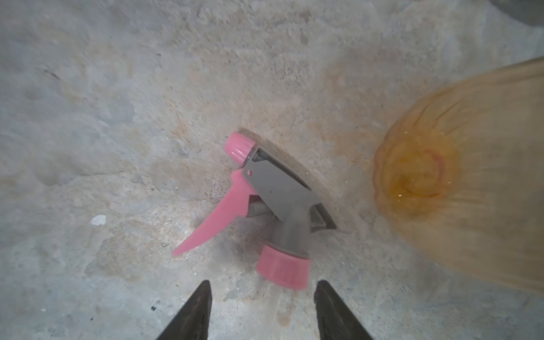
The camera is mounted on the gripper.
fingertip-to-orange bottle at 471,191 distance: 0.163 m
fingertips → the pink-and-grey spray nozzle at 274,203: 0.041 m
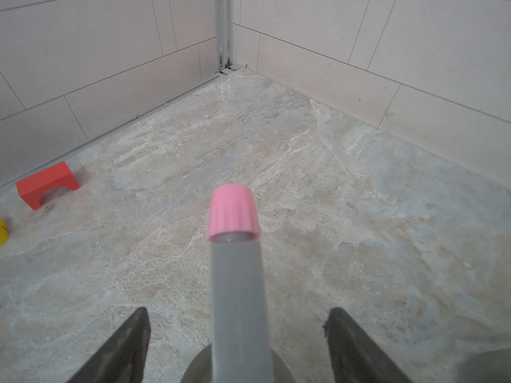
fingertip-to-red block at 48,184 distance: 0.339 m
